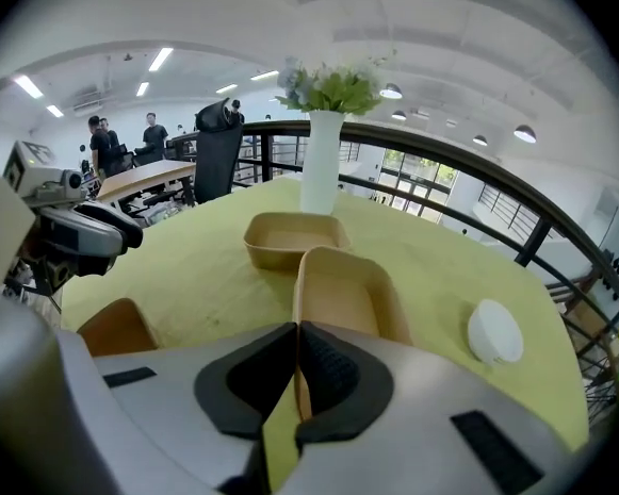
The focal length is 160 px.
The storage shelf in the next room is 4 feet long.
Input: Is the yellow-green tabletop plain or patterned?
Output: The yellow-green tabletop looks mostly plain.
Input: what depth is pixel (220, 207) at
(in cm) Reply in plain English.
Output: Relative to the camera, pixel (220, 207) sits at a depth of 40.8 cm.
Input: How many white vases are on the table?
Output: There is one white vase on the table.
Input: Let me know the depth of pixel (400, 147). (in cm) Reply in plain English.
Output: The distance from the camera to pixel (400, 147) is 50.9 cm.
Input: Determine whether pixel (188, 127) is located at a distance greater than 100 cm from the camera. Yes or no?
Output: yes
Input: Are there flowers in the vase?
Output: Yes, there are.
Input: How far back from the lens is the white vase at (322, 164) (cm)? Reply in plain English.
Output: Looking through the camera, the white vase at (322, 164) is about 34.0 cm away.
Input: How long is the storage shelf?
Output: 4 feet long.
